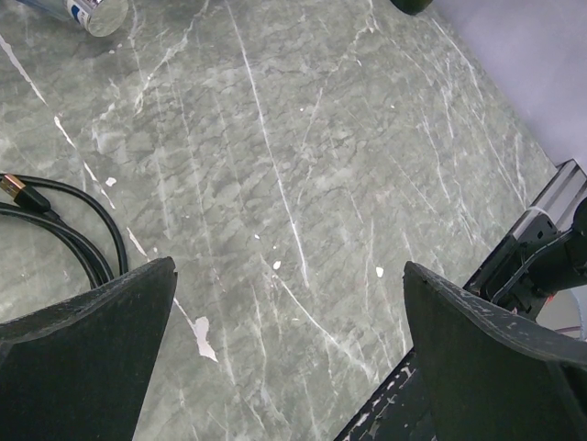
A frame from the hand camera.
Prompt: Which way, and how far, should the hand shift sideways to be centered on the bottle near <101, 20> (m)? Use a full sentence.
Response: Measured sideways from the fingers, the position of the bottle near <101, 20> is 0.130 m left.

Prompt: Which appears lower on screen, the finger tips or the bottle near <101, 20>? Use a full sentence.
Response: The finger tips are lower in the photo.

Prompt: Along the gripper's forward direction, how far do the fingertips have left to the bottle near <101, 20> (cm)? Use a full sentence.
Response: The remaining forward travel before the fingers are even with the bottle near <101, 20> is 18.5 cm.

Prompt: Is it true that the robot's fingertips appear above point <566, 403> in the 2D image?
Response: Yes.

